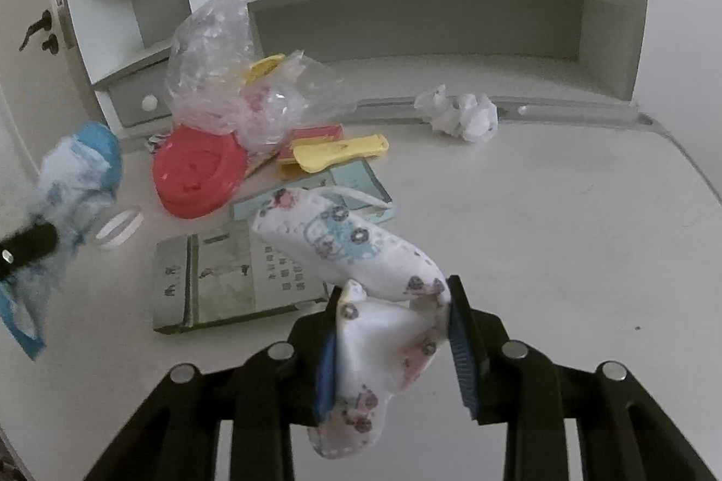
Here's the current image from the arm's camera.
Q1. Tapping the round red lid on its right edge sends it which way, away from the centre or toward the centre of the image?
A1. Away from the centre.

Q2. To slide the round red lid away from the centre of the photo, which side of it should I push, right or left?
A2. Right.

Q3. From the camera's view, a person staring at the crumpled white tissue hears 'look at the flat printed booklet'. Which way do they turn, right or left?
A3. Left.

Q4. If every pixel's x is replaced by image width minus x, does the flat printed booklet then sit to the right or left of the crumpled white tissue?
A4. Right.

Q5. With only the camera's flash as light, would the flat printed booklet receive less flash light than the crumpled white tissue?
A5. No.

